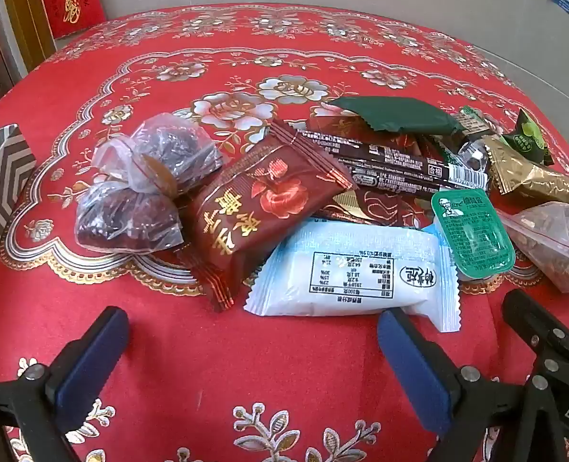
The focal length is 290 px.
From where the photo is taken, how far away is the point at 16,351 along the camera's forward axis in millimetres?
86

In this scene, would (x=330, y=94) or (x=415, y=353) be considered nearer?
(x=415, y=353)

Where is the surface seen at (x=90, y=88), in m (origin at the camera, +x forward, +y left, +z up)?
(0.222, 0.191, 0.145)

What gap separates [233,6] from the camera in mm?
420

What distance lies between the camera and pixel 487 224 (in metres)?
0.130

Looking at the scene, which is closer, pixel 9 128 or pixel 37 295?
pixel 37 295

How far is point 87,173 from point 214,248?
11.3cm

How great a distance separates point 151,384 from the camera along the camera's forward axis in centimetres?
9.3

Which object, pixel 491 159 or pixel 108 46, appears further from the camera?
pixel 108 46

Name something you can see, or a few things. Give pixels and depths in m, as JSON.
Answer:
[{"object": "small green-lidded sauce tub", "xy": [473, 233], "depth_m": 0.128}, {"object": "dark green wrapper", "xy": [395, 114], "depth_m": 0.153}, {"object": "round table", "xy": [170, 371], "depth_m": 0.098}, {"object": "dark bar", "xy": [395, 161], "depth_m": 0.144}, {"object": "dark red wrapper", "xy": [266, 209], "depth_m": 0.111}]

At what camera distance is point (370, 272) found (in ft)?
0.357

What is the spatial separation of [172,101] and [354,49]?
235mm

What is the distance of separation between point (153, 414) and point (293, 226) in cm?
9.1

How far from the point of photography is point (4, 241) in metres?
0.117

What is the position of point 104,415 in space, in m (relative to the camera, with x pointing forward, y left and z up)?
(0.081, 0.068, -0.073)

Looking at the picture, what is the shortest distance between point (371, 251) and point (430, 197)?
0.216 feet

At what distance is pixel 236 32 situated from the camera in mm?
315

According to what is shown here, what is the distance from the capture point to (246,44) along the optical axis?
28.6 centimetres
